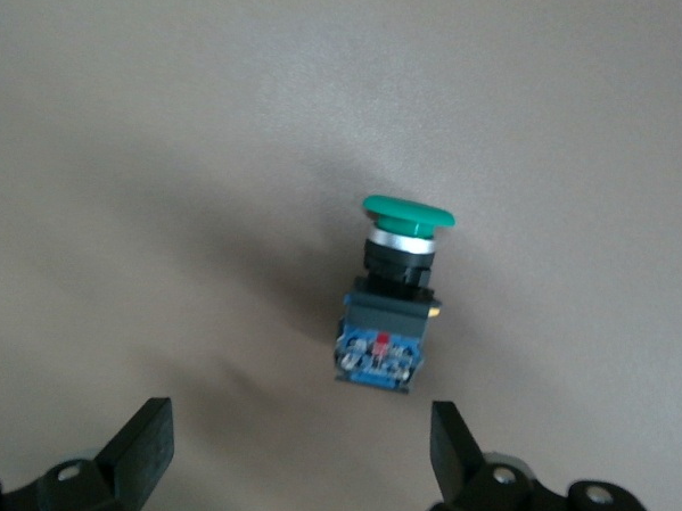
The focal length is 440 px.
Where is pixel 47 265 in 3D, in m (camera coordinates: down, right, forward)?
(0.005, -0.142, 0.210)

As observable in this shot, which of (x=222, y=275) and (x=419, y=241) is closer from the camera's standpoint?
(x=419, y=241)

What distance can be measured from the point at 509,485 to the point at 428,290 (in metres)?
0.105

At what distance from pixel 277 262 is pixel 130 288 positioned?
0.073 meters

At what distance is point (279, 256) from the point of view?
8.15 inches

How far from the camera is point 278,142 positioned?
199 mm

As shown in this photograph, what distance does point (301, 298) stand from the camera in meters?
0.210

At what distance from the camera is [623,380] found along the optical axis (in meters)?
0.212

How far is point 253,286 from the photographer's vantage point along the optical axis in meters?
0.209

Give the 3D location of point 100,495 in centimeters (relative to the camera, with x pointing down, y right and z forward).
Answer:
(5.4, -5.4, 9.8)

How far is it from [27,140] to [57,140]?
14 mm

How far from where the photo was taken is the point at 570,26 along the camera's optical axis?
190 mm

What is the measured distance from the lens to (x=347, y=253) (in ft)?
0.677

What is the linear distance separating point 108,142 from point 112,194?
0.024 metres

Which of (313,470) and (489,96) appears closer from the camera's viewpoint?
(489,96)

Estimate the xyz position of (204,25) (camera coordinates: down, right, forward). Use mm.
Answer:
(-102, -61, 193)

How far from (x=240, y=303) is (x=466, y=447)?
0.127m

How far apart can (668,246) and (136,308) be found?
252mm

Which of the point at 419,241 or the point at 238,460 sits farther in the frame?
the point at 238,460

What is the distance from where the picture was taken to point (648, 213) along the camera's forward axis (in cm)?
20.1

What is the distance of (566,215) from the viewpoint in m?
0.201
